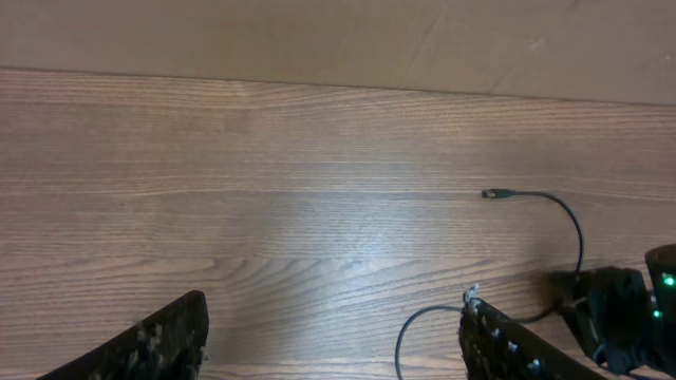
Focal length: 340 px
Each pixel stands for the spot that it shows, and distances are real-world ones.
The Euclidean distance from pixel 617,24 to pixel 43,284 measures 75 centimetres.
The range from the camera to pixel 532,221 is 50 centimetres.
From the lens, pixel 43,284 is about 40 centimetres away.
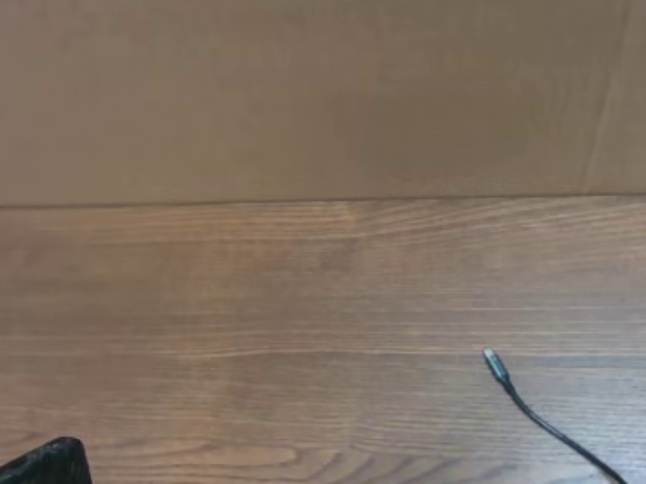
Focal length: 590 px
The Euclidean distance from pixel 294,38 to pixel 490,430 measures 35 centimetres.
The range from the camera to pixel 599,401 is 47 centimetres.
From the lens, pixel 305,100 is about 50 centimetres away.
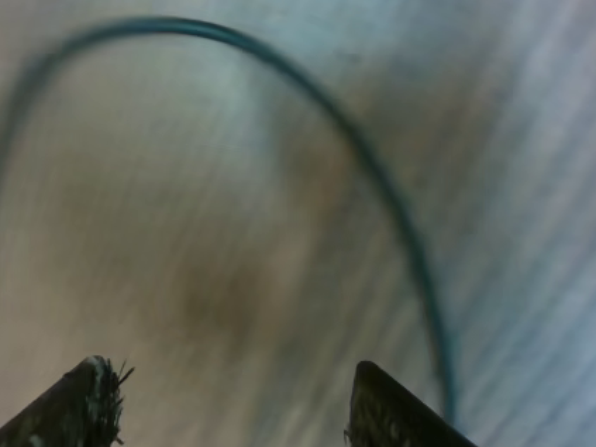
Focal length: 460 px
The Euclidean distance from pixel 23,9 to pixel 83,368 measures 11 centimetres.
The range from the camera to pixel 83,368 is 8 centimetres.
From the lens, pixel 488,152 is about 12 centimetres away.
